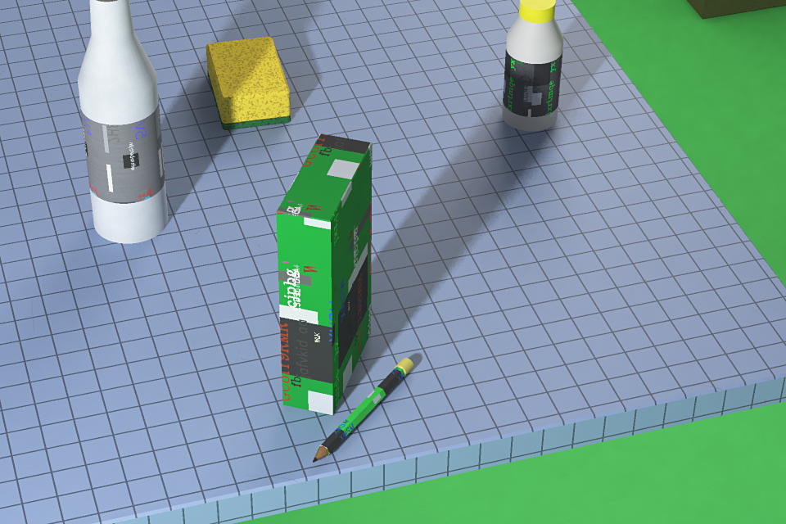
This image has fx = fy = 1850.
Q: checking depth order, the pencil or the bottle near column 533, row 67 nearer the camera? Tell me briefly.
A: The pencil, I think.
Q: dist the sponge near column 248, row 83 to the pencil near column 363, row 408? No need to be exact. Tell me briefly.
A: ~0.4 meters
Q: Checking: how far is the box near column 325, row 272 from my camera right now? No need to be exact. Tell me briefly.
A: The depth is 1.2 meters.
